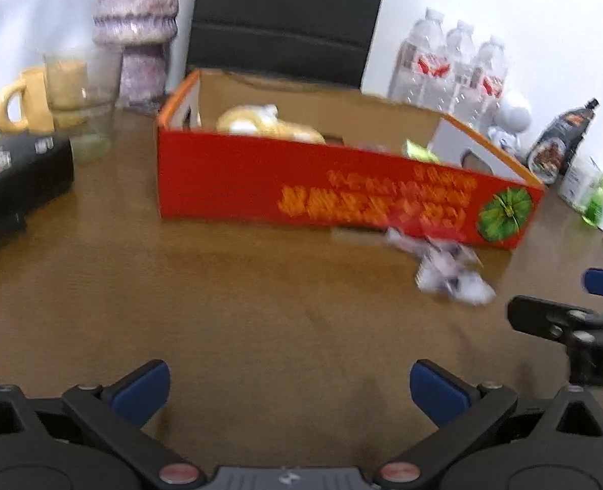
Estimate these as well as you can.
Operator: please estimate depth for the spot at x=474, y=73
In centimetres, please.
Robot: 57.6 cm.
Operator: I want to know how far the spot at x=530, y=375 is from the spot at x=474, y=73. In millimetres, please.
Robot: 566 mm.
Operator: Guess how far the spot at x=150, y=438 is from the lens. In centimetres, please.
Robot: 6.7 cm.
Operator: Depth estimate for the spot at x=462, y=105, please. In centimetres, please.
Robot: 62.1 cm.
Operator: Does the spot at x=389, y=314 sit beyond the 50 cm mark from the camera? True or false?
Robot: False.
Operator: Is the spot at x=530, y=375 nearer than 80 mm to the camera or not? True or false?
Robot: False.
